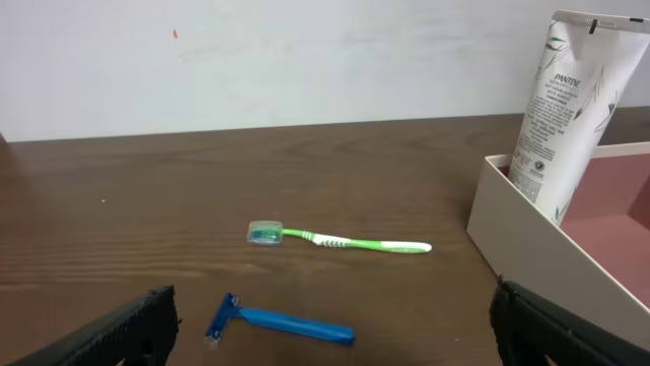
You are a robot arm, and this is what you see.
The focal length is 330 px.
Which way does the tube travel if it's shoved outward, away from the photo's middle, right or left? Right
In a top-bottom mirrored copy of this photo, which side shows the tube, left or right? Right
